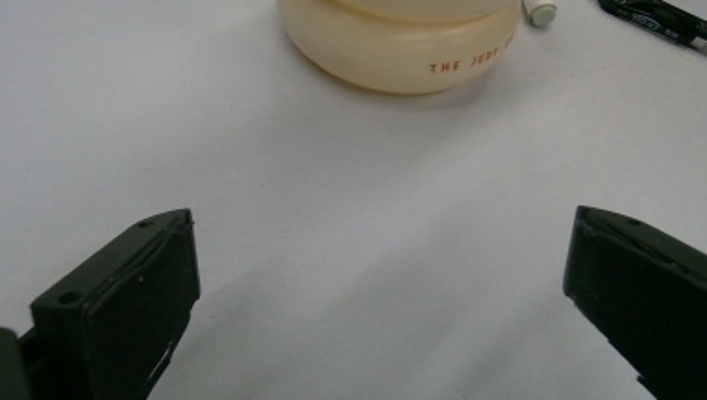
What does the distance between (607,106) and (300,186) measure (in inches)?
5.59

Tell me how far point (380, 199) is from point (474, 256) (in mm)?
37

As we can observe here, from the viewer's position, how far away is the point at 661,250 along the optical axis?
0.232 feet

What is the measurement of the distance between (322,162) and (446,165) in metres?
0.05

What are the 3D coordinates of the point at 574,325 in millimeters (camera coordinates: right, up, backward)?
(68, -38, -125)

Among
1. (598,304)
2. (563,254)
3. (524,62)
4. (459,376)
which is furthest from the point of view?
(524,62)

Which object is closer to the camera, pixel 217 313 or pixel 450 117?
pixel 217 313

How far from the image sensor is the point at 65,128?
143 millimetres

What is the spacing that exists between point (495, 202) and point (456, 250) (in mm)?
26

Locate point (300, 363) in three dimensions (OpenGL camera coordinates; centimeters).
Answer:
(-1.5, -4.5, -11.0)

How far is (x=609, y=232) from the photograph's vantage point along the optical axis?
7.9 centimetres

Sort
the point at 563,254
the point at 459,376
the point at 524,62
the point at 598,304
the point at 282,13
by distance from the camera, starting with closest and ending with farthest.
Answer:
the point at 598,304, the point at 459,376, the point at 563,254, the point at 282,13, the point at 524,62

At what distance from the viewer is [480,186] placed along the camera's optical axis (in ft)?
0.49

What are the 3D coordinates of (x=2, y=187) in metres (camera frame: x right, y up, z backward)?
(-0.116, 0.004, -0.128)

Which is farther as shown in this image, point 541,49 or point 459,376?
point 541,49

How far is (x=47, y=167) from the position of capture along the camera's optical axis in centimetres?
13.4

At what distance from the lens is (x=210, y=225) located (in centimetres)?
12.9

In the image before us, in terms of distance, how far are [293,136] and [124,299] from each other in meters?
0.10

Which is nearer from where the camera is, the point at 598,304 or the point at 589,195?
the point at 598,304

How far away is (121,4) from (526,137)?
19.1cm

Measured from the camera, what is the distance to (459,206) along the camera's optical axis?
144 millimetres

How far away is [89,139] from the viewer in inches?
5.58

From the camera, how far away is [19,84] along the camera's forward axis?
152 millimetres
